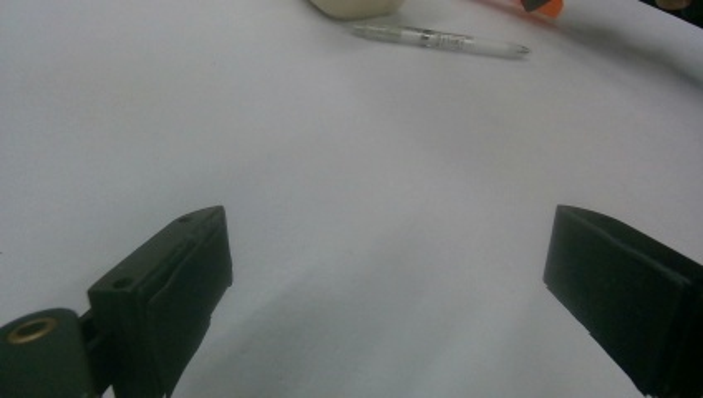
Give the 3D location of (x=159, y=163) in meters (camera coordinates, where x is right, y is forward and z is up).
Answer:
(-0.086, 0.161, 0.016)

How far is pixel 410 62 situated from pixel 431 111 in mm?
55

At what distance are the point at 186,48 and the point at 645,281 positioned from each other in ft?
0.787

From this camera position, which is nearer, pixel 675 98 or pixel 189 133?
pixel 189 133

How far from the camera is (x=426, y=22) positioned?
300 millimetres

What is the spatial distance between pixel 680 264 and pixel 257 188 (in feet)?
0.468

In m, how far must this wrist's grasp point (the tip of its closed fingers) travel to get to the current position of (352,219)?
0.050

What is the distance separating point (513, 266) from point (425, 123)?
9.7cm

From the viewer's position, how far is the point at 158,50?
0.210 m

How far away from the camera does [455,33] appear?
0.274 metres

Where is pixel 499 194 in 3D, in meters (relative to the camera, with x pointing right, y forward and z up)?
(0.078, 0.190, 0.002)

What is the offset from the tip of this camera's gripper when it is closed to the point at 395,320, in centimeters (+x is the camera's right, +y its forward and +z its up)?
(0.7, 2.3, -3.9)

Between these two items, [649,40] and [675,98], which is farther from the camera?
[649,40]

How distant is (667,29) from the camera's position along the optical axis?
40.9 centimetres

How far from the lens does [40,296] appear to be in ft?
0.390

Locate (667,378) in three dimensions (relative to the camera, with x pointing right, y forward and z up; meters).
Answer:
(0.055, 0.063, -0.031)

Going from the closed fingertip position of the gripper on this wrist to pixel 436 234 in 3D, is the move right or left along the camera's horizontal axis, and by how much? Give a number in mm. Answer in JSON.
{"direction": "right", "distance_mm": 30}

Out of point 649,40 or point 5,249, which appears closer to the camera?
point 5,249

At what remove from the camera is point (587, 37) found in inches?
13.73

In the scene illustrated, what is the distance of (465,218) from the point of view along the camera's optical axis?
0.576 ft

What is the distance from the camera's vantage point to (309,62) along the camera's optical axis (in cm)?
23.1

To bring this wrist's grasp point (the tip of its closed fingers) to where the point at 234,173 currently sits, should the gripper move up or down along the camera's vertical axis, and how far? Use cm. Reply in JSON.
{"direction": "up", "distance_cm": 1.9}

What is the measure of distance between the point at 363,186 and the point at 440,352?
0.081 metres

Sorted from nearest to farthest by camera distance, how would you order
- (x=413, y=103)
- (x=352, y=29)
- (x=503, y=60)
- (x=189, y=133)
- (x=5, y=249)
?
(x=5, y=249), (x=189, y=133), (x=413, y=103), (x=352, y=29), (x=503, y=60)

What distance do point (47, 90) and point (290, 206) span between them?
0.443ft

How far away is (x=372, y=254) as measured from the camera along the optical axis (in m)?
0.153

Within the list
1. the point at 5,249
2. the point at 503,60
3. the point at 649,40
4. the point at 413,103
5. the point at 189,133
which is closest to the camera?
the point at 5,249
